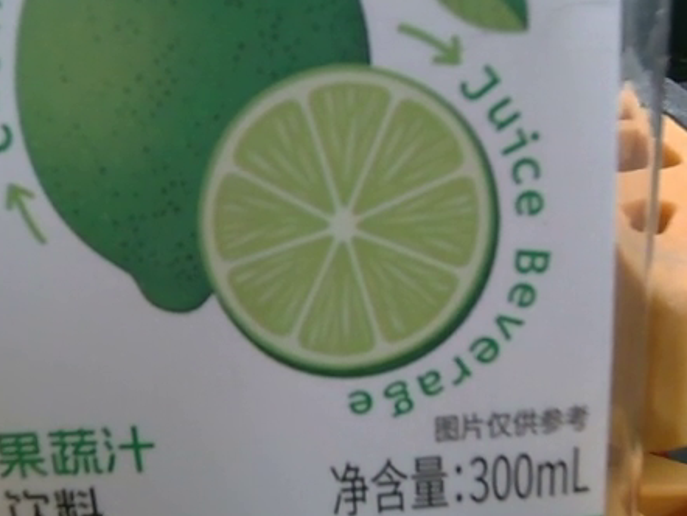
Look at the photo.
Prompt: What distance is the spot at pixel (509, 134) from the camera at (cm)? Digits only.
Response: 4.5

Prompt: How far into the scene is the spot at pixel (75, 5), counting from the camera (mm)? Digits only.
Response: 40

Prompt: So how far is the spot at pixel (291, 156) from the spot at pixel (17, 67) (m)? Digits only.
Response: 0.020

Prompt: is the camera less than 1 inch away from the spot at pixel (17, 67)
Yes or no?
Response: no

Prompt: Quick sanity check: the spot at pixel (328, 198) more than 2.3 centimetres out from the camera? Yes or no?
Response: yes

